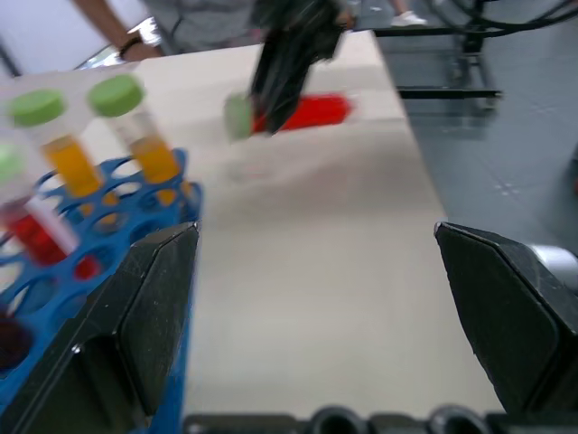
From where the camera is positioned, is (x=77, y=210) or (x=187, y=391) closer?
(x=187, y=391)

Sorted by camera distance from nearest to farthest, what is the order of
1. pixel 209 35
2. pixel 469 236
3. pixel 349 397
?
pixel 469 236 → pixel 349 397 → pixel 209 35

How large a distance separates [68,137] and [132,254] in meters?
0.22

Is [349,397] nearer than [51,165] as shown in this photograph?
Yes

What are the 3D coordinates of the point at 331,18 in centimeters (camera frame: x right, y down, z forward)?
(2.9, -13.5, 23.8)

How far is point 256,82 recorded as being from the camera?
26.4 centimetres

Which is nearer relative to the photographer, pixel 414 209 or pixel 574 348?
pixel 574 348

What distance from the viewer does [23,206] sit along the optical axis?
0.628 feet

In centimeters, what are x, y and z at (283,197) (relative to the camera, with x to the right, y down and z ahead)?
(-0.5, -1.8, 30.8)

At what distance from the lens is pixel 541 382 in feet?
0.21

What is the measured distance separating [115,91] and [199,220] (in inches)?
4.58

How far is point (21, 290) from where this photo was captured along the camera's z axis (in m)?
0.21

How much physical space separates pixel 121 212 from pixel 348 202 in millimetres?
172

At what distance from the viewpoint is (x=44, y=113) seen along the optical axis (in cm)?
22.5

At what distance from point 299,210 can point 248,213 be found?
43 millimetres

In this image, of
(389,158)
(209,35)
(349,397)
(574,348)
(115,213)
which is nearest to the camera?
(574,348)

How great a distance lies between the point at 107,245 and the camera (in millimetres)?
226

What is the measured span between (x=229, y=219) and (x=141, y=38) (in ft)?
2.90

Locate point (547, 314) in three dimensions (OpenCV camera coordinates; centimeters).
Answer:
(4.5, 1.6, 6.0)

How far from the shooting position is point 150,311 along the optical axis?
6.8cm

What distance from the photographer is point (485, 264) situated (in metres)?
0.08

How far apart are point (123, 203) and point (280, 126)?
0.13 meters

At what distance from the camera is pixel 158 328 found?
7.1cm
